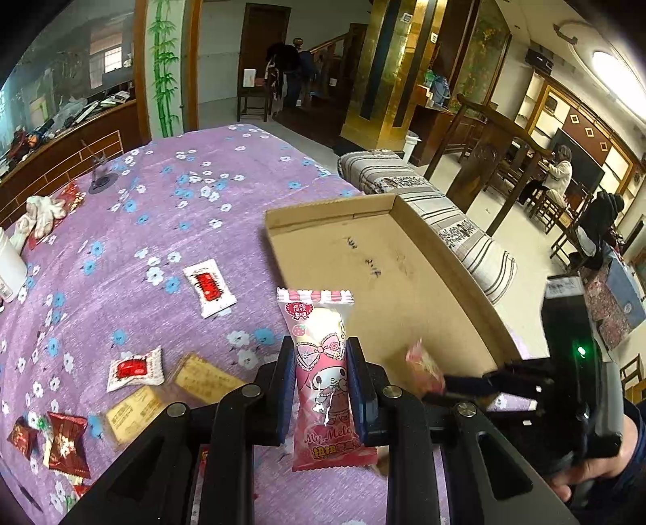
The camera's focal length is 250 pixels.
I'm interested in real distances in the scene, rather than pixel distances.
Please compute the straight-line distance between the spot at (270, 190) and the spot at (286, 67). Answer: 9.4 feet
How far from the camera would you say the spot at (286, 67) is? Answer: 6.8 feet
what depth is the spot at (202, 349) at Answer: 0.7 feet
Say the depth of the spot at (270, 190). Answer: 1.3 feet
which one is more distant the spot at (526, 314) or the spot at (192, 419) Answer: the spot at (526, 314)
Looking at this photo, is the spot at (426, 117) farther from the camera than the spot at (269, 124)? (Y/N) Answer: N
